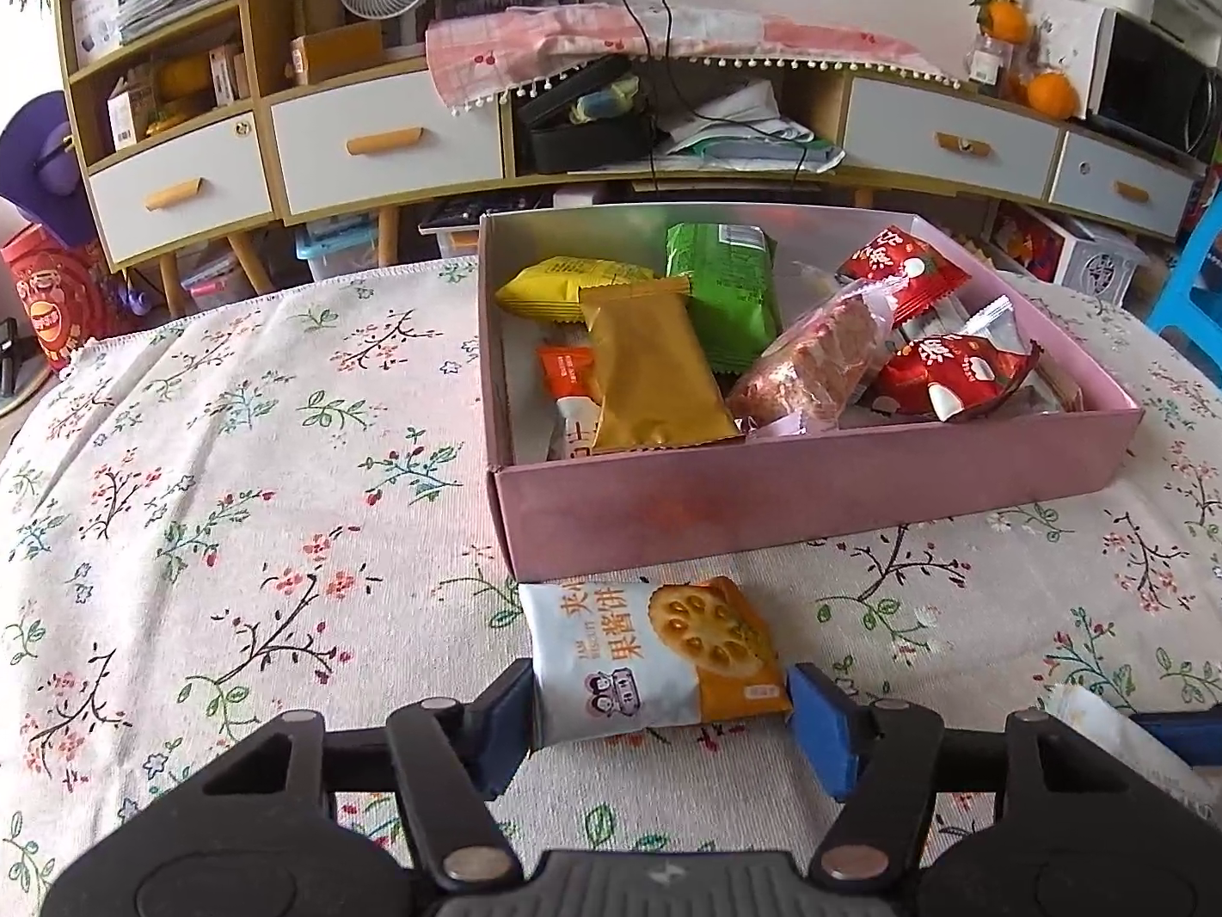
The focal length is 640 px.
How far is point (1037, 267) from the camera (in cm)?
117.6
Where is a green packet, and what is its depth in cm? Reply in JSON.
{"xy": [724, 259], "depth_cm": 25.0}
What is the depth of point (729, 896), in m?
0.056
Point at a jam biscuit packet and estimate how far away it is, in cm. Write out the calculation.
Location: (619, 655)
Opposite edges: (647, 583), (662, 726)
Size in pixels = sqrt((662 - 647)^2 + (726 - 583)^2) = 144 px
Actual size ≈ 3.4 cm
Depth = focal length * actual size / size in pixels = 640 * 3.4 / 144 = 15.1 cm
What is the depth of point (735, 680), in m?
0.142
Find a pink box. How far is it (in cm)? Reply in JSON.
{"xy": [615, 512], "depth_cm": 17.6}
